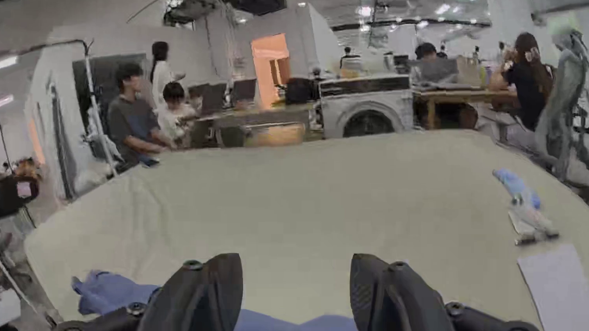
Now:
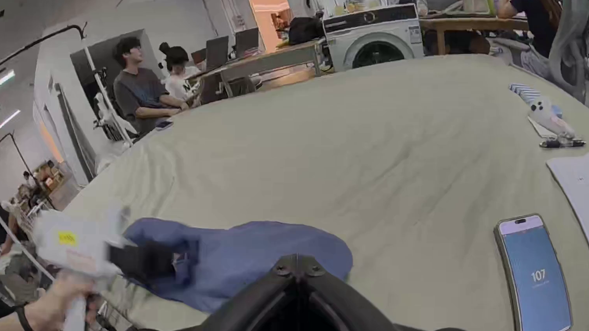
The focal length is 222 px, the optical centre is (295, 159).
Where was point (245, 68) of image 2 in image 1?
[238, 120]
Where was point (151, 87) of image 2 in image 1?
[145, 122]
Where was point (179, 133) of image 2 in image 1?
[166, 177]
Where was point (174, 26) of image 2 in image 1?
[176, 57]
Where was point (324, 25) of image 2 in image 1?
[321, 88]
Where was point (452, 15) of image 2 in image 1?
[445, 88]
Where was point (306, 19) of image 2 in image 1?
[304, 80]
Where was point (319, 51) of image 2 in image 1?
[313, 113]
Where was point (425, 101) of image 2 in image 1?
[411, 187]
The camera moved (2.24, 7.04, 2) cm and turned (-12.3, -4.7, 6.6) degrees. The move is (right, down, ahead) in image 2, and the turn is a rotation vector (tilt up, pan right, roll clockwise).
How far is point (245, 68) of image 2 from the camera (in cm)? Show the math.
Match in image 1: (238, 120)
Lens distortion: too large to triangulate
Depth by eye ≈ 141.8 cm
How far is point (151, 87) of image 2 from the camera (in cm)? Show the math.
Match in image 1: (145, 122)
Lens distortion: too large to triangulate
Depth by eye ≈ 155.5 cm
